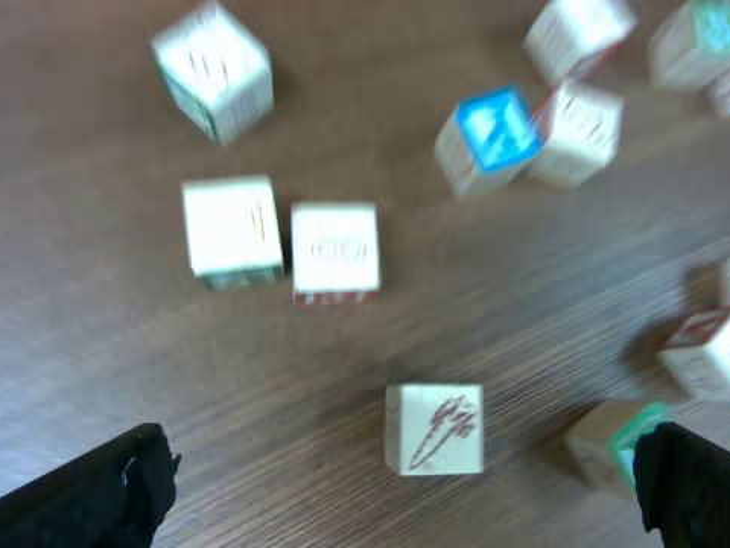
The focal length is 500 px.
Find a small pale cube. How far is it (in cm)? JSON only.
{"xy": [230, 204], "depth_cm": 17.6}
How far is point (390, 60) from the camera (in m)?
0.24
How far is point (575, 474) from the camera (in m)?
0.21
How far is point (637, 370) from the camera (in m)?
0.23
